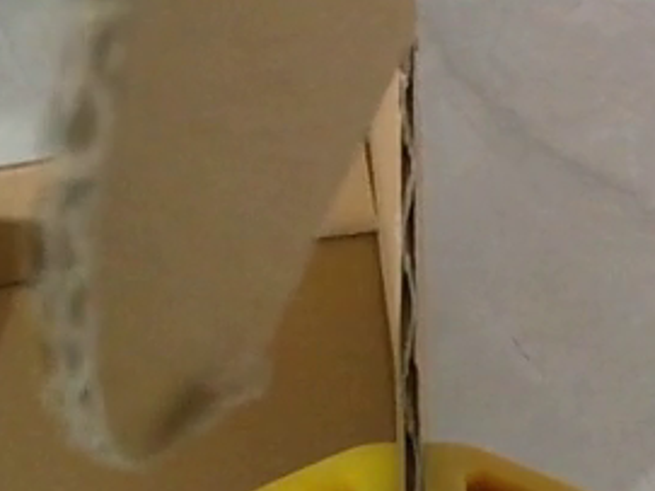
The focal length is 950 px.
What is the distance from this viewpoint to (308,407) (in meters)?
0.290

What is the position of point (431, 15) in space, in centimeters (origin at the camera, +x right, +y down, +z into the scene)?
(4.6, -10.1, 40.9)

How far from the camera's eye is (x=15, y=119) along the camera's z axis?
0.400 meters

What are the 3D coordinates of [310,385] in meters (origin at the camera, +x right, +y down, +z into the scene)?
(-0.005, 0.042, 0.295)

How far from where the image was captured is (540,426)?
0.930 feet

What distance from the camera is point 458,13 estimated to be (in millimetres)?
408

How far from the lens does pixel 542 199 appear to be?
1.106 ft

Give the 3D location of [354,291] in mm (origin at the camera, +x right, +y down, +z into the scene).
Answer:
(9, 14, 311)

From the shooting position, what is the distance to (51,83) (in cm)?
41.3

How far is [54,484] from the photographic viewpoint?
11.14 inches

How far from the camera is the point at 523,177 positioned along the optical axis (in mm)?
344

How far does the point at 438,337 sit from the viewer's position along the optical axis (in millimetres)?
307
